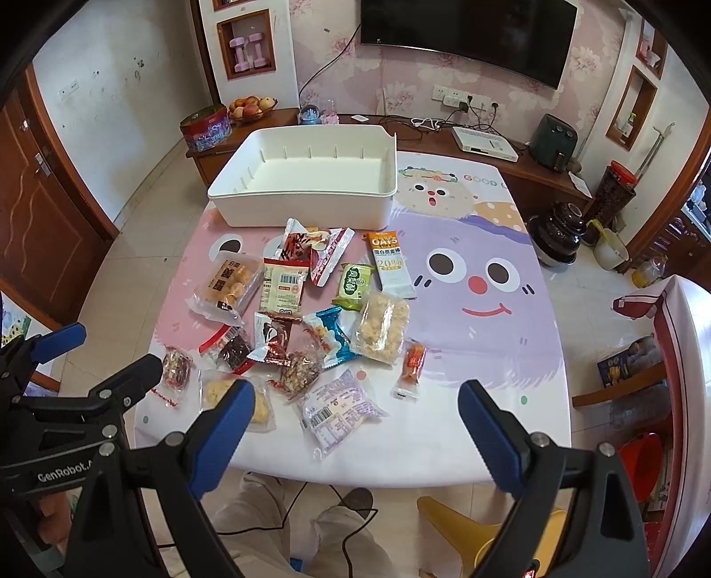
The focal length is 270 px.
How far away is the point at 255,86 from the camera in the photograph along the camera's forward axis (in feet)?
3.356

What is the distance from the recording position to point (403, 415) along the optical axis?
305 mm

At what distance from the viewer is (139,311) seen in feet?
3.653

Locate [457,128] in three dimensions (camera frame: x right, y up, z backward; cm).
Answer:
(53.8, 95.1, -116.0)

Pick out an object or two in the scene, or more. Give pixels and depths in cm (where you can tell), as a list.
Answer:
- yellow stool (449, 511): 59.6 cm
- purple-white pack (338, 407): 27.3 cm
- red-trimmed chair (685, 356)

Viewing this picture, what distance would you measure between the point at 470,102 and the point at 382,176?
1208 mm

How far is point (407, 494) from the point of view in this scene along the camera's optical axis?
77.9cm

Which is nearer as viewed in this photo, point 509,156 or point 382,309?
point 382,309

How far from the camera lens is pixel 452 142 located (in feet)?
3.764

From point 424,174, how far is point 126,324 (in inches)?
60.86

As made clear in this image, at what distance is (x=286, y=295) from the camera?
1.170 feet

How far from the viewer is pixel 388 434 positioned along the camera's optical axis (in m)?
0.294

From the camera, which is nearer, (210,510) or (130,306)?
(210,510)

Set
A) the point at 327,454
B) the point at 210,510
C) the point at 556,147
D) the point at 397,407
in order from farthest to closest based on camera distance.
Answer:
the point at 556,147
the point at 210,510
the point at 397,407
the point at 327,454

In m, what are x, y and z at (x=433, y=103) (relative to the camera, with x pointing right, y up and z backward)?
(0.429, 1.131, -1.167)

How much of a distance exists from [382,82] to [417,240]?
4.189 ft

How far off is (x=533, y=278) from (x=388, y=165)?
35.4cm

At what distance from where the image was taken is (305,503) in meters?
0.761
